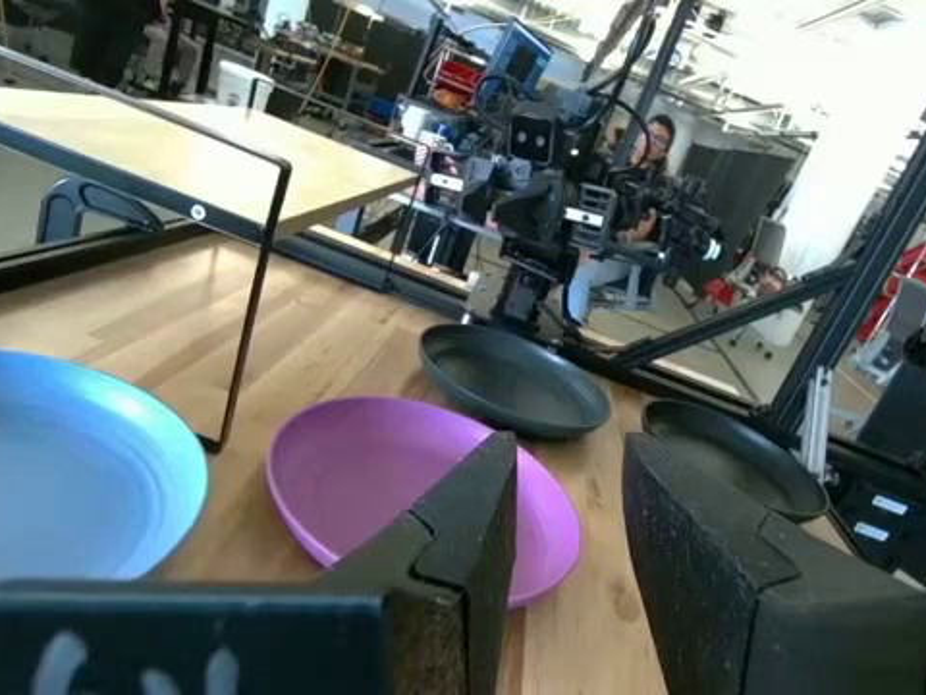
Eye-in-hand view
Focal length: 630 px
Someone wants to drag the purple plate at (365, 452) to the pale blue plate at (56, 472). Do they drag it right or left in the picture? Left
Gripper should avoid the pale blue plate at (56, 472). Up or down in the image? Up
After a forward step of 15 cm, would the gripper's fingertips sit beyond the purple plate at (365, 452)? No
